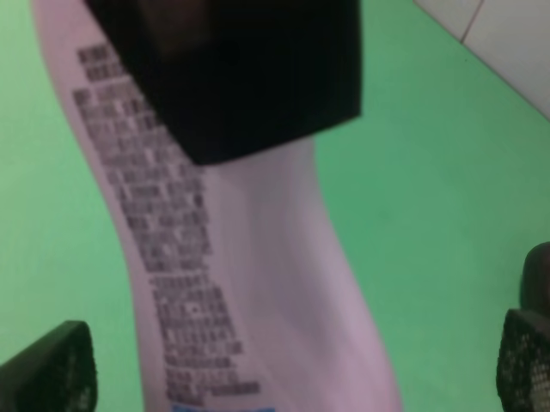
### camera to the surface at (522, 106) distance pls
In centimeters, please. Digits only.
43.6

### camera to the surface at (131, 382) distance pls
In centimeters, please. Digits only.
28.3

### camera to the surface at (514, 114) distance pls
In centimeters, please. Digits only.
43.1

